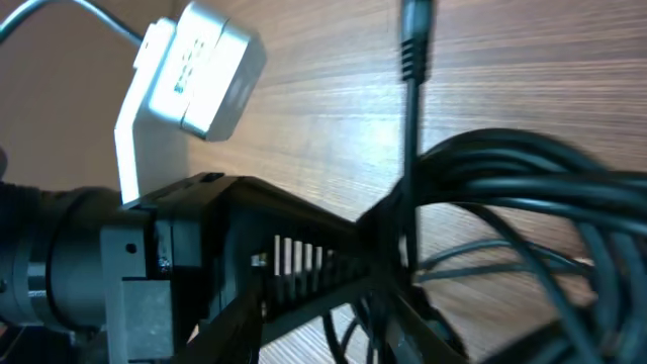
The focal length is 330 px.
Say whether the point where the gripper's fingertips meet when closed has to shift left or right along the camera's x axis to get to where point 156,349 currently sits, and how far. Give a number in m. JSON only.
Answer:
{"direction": "left", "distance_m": 0.049}

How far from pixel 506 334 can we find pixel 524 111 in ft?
0.511

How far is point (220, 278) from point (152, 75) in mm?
74

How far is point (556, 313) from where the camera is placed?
0.205 metres

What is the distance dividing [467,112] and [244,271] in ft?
0.719

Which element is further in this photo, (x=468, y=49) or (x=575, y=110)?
(x=468, y=49)

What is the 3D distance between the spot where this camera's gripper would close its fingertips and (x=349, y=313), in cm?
24.6

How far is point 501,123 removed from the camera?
24.1 cm

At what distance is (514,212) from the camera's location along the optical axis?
9.00 inches

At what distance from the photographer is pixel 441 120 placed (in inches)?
10.83

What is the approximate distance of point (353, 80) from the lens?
13.81 inches

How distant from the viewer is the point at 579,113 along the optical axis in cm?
20.9

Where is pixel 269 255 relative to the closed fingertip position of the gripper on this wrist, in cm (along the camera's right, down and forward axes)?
(-1.9, -0.6, 3.2)

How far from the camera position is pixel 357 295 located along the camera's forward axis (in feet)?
0.456

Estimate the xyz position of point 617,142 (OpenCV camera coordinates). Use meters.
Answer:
(0.178, -0.024, 0.194)

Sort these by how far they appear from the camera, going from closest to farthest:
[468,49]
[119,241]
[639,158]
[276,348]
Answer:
[119,241] < [639,158] < [468,49] < [276,348]

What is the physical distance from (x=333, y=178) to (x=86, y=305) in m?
0.264

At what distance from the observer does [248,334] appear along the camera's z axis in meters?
0.077

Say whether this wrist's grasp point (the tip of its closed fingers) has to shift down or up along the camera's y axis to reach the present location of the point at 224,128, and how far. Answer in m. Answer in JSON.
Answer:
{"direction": "up", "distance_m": 0.055}

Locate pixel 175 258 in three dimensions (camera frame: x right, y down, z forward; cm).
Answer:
(-4.3, 2.3, 9.7)

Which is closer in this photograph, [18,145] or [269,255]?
[269,255]

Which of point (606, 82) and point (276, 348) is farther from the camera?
point (276, 348)

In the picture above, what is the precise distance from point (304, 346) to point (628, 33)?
1.229 feet

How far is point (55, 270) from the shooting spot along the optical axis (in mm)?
114

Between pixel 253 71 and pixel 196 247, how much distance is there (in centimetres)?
6.6

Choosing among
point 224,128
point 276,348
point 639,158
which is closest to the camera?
point 224,128

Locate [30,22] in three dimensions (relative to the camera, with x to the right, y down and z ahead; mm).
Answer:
(-589, -323, 663)
